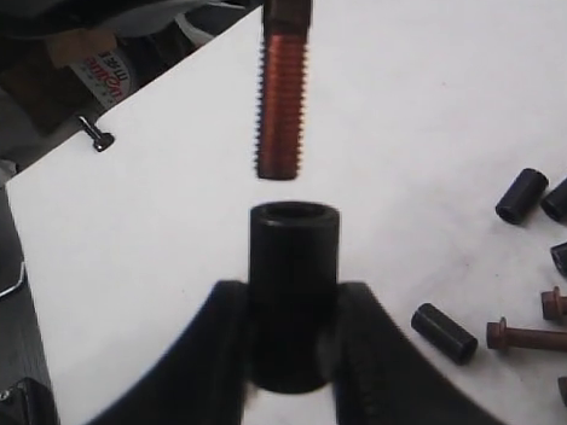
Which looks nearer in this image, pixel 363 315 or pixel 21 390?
pixel 363 315

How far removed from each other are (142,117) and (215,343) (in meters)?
0.55

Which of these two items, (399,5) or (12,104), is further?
(12,104)

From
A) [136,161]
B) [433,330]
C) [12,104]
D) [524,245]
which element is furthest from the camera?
[12,104]

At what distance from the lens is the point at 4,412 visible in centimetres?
42.8

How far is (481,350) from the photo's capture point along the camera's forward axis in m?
0.33

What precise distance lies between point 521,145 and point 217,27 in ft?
3.51

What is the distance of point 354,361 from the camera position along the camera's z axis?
9.6cm

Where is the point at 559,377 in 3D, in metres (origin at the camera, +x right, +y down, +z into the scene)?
(0.139, 0.083, 0.307)

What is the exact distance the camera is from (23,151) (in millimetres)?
2008

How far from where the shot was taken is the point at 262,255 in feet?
0.37

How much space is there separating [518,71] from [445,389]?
41.0cm

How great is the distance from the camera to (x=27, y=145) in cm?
202.0

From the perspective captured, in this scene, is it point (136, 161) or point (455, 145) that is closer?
point (455, 145)

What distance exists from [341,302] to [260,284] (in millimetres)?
16

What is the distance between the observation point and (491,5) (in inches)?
19.43

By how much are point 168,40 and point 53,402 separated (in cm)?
166.1

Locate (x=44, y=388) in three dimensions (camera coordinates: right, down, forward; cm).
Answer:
(-17.2, 12.5, 44.5)

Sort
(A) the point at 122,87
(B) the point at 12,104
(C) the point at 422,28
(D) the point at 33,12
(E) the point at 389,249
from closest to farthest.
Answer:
(D) the point at 33,12, (E) the point at 389,249, (C) the point at 422,28, (A) the point at 122,87, (B) the point at 12,104

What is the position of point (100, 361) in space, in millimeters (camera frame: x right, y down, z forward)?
(-130, 105, 437)

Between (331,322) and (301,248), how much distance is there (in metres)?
0.02

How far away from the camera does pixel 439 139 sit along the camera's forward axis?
0.43 metres

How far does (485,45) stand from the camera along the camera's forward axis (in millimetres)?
468
